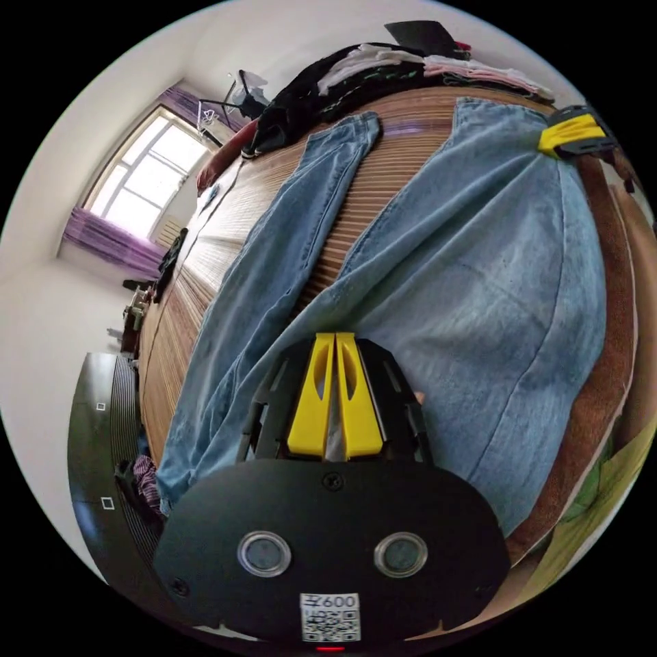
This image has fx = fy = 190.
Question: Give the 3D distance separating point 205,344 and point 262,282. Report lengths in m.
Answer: About 0.148 meters

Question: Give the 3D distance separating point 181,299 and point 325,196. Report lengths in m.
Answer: About 0.597 meters

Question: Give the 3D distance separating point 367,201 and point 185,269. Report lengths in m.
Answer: About 0.769 meters

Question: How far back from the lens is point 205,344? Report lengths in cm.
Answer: About 28.3 centimeters

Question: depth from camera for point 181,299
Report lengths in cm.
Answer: About 54.3 centimeters

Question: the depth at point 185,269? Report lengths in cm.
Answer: About 62.7 centimeters

